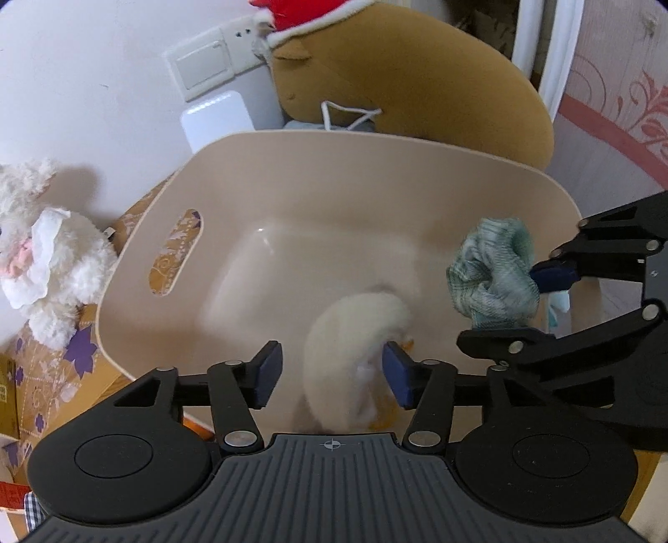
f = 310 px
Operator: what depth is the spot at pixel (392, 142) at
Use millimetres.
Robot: roughly 218 mm
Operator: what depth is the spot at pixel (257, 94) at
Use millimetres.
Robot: roughly 441 mm
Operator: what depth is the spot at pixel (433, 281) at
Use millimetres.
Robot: roughly 268 mm
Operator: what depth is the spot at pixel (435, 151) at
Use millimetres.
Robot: roughly 214 mm
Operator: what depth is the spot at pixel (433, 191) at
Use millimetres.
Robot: roughly 243 mm
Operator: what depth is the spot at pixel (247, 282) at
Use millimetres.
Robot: roughly 288 mm
